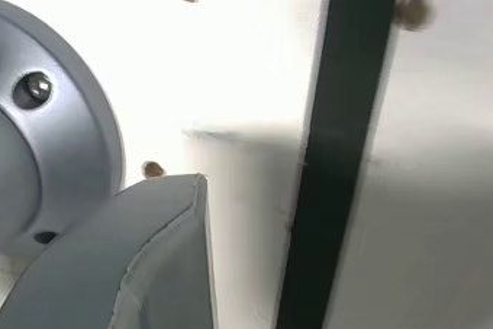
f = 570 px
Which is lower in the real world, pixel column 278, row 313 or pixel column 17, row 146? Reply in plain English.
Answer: Pixel column 278, row 313 is lower.
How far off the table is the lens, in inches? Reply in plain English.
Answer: It's 6.6 in up.
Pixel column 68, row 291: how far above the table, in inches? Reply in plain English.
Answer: Its height is 4.5 in.
